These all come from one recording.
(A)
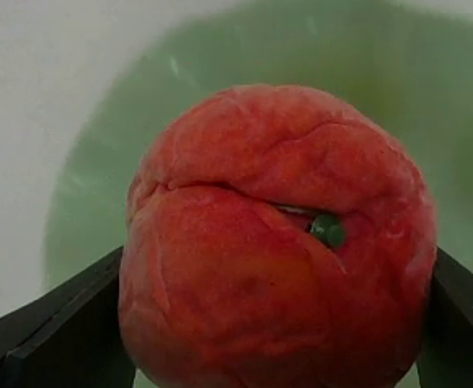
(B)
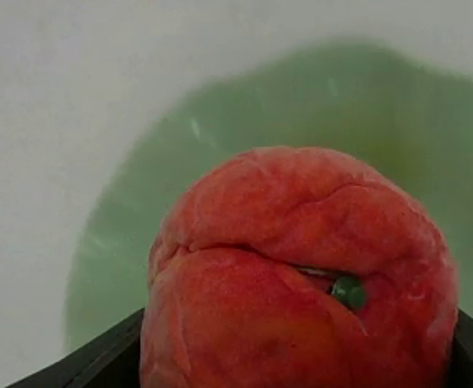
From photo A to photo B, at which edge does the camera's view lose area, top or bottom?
Bottom

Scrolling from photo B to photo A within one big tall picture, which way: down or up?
Down

